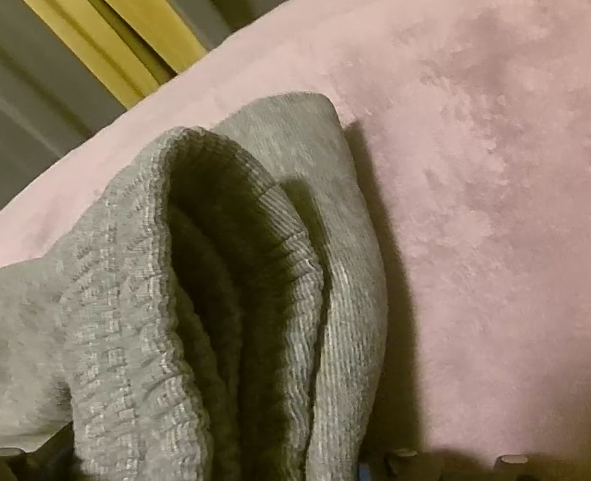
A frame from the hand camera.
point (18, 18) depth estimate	92.7cm
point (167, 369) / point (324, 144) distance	10.1cm
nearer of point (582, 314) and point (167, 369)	Point (167, 369)
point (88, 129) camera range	115.7cm
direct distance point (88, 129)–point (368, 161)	109.4cm
